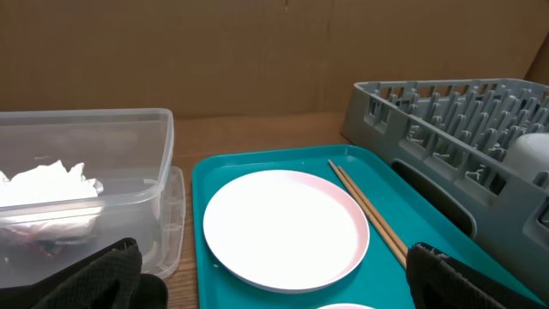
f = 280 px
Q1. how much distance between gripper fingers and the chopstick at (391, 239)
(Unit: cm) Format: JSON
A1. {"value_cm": 27.3}

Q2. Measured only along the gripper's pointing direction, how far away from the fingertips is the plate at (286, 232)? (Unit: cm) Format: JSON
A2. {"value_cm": 18.1}

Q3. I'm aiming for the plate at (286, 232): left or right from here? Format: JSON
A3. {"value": "right"}

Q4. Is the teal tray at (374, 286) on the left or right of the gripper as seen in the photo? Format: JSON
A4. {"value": "right"}

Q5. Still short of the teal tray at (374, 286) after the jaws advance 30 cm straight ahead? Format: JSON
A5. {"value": false}

